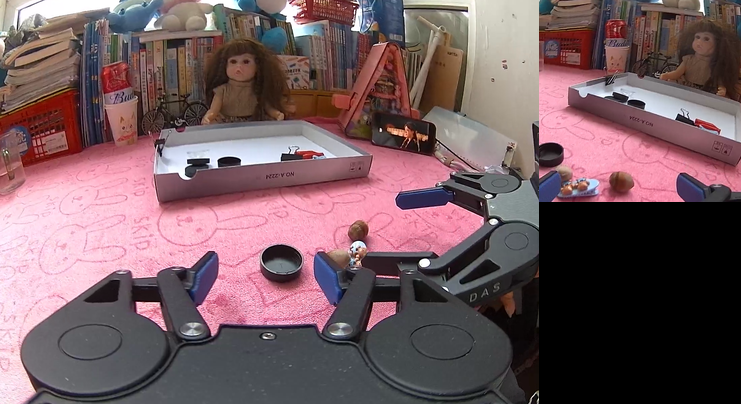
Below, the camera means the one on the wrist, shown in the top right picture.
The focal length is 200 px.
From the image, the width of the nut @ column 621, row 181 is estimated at 0.024 metres.
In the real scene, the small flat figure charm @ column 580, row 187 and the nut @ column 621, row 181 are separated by 0.039 metres, point to point.
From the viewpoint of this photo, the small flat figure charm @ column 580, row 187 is 0.167 metres away.
